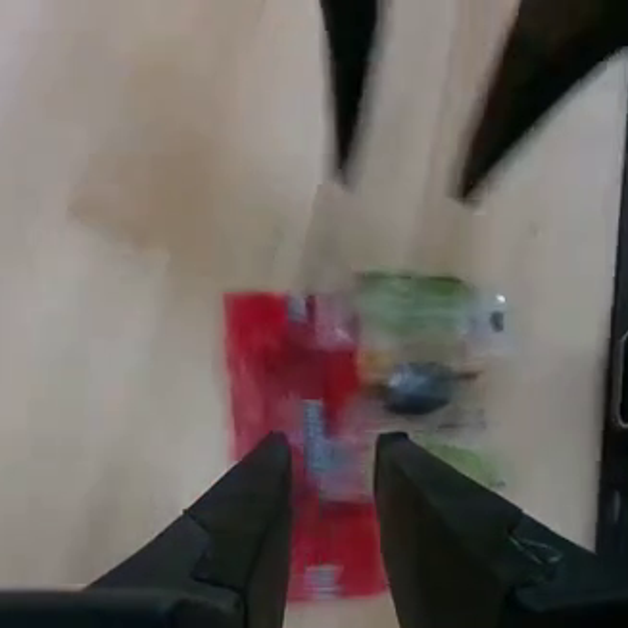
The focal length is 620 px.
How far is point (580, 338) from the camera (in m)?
0.266
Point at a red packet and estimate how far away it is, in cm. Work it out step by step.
Pixel: (292, 356)
Edges: (287, 296), (317, 600)
Size in pixels = sqrt((317 - 287)**2 + (600 - 296)**2) = 305 px
Actual size ~ 11.1 cm
Distance from the camera = focal length * actual size / size in pixels = 620 * 11.1 / 305 = 22.6 cm
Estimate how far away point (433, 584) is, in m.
0.075
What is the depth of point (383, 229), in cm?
25.8
